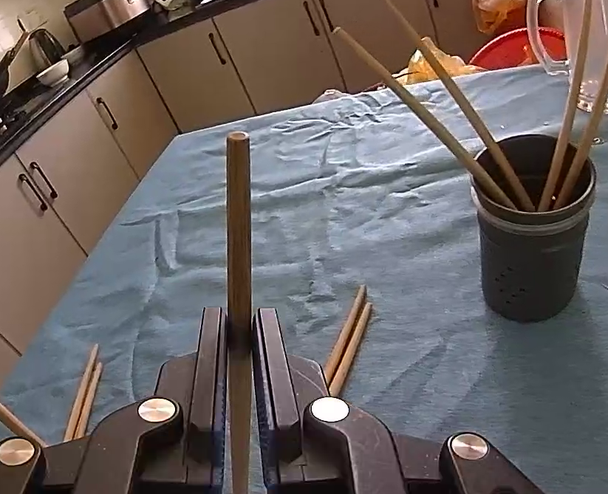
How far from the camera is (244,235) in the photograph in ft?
0.354

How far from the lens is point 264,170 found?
0.544m

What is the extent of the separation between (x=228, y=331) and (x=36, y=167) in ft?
4.059

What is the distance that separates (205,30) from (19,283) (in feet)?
3.523

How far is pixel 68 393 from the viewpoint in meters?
0.357

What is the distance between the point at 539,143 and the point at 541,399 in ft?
0.532

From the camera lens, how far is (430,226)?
1.271 feet

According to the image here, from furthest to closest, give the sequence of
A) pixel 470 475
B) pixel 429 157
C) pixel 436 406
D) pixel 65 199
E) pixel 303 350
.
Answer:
pixel 65 199
pixel 429 157
pixel 303 350
pixel 436 406
pixel 470 475

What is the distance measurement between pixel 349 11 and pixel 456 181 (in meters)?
1.176

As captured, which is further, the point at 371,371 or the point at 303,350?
the point at 303,350

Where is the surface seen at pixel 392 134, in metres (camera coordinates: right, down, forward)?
(0.106, -0.128, 0.514)

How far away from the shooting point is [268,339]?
0.107 meters

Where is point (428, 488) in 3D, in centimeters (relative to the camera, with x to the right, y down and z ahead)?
(2.3, 4.3, 7.1)

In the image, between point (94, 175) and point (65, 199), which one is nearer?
point (65, 199)

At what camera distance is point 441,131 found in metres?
0.246

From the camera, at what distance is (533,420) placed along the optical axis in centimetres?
23.7

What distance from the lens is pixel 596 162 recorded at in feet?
1.202

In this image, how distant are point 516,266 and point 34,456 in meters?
0.265

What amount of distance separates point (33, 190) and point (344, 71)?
43.16 inches

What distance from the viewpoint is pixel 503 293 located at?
0.284m

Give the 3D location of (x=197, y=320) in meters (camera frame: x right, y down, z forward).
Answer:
(-0.092, 0.066, 0.388)

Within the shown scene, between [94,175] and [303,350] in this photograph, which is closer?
[303,350]

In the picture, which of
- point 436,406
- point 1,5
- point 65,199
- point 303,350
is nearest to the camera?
point 436,406
